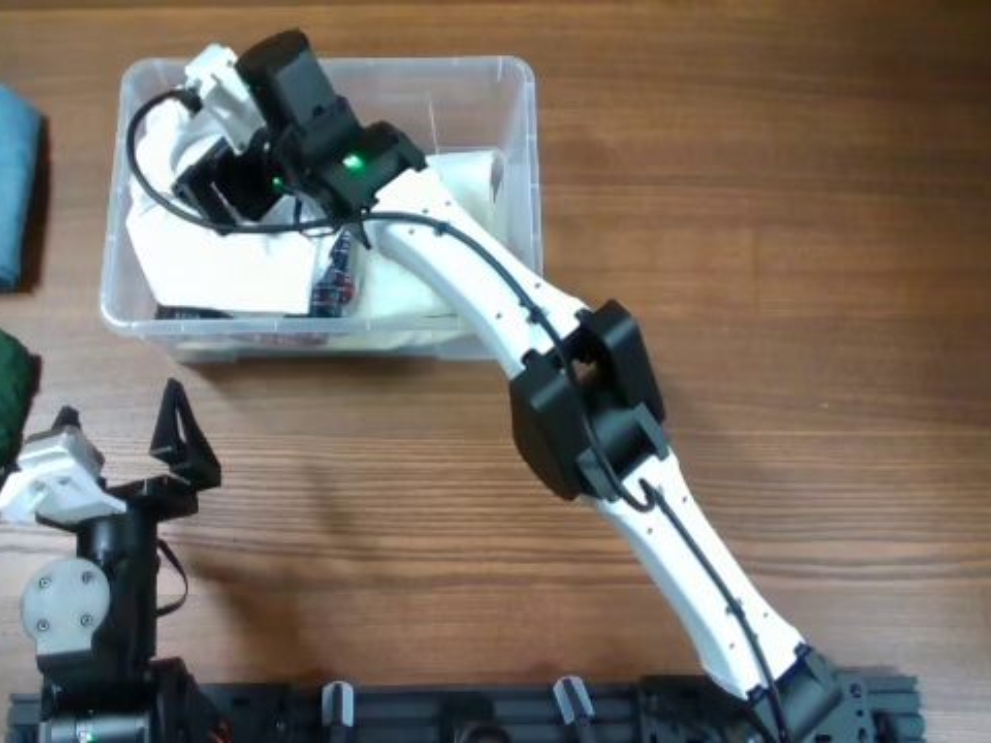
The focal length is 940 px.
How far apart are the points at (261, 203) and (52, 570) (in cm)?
37.1
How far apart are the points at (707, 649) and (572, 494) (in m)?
0.17
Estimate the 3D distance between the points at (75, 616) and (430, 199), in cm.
35.9
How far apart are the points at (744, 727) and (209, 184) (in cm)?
61.1
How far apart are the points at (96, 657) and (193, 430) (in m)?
0.20
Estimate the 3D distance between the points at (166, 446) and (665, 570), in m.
0.37
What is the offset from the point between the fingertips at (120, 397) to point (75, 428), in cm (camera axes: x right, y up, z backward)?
-4.1, -2.6, -1.3
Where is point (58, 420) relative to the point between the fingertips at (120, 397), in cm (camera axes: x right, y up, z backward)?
-4.8, -1.8, 0.5
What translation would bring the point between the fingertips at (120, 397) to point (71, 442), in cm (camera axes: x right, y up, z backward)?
-4.2, -3.7, -0.7
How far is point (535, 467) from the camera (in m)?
0.67
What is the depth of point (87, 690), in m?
0.66
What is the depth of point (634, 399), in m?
0.63
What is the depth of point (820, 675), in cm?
68.5
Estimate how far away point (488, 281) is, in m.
0.63
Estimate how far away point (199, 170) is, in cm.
80.7
